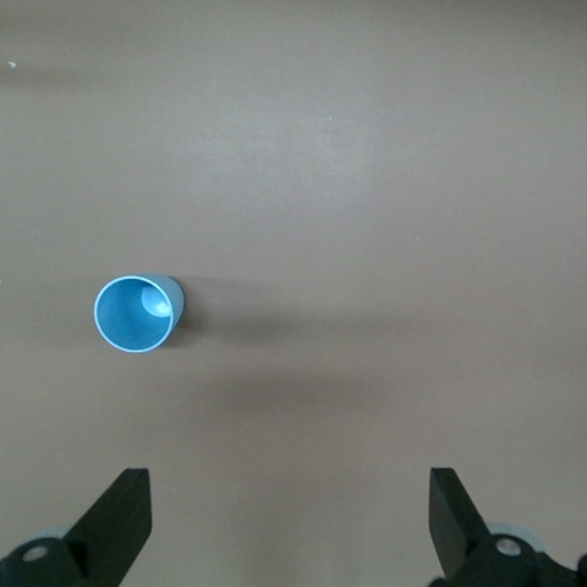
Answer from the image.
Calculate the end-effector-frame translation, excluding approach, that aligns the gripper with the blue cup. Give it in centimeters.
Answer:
left: 20.5 cm / up: 1.6 cm
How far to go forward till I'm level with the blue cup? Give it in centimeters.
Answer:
39.6 cm
